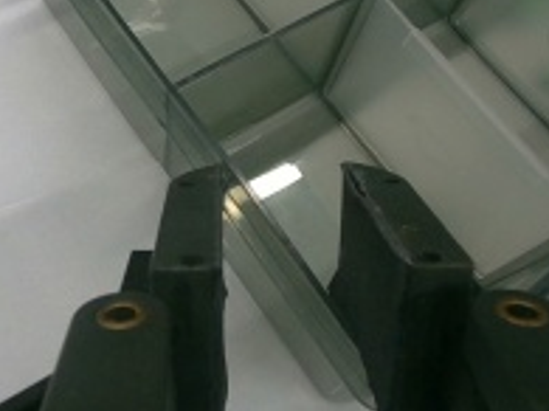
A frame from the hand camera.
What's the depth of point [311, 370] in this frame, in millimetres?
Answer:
Somewhere near 132 millimetres.
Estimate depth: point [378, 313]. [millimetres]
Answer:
It's 80 millimetres away.
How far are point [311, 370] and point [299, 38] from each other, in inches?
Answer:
Somewhere around 2.7 inches.
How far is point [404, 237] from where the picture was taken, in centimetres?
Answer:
Around 7.6 centimetres.
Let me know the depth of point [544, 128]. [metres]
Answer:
The camera is 0.170 metres from point [544, 128].
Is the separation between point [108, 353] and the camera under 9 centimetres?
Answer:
Yes
